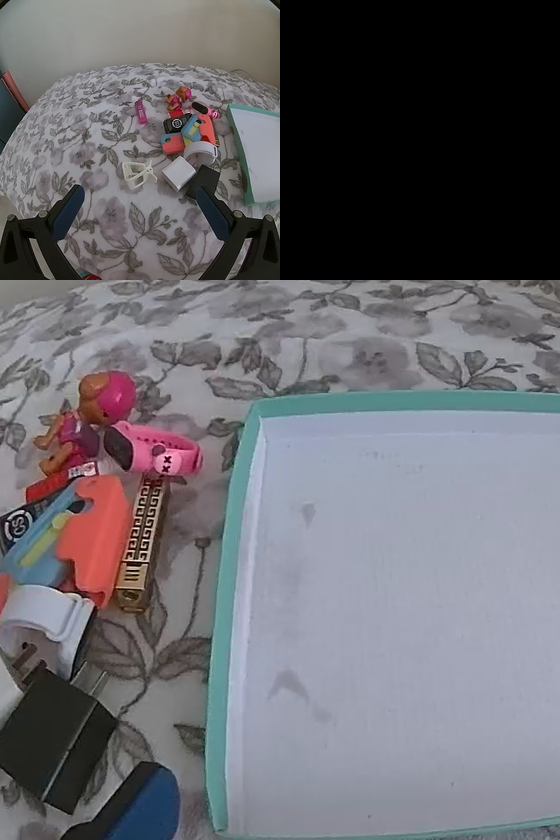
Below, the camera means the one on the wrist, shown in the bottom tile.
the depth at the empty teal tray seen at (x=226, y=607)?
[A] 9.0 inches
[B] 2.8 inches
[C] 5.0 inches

[A] 9.0 inches

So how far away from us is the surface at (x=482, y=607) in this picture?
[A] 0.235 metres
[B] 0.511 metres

[A] 0.235 metres

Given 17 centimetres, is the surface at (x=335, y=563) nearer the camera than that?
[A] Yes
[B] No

[B] No

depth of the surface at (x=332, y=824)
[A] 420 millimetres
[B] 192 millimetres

[B] 192 millimetres

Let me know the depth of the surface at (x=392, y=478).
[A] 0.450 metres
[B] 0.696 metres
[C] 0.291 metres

[C] 0.291 metres

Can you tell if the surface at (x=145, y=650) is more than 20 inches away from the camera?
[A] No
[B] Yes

[A] No

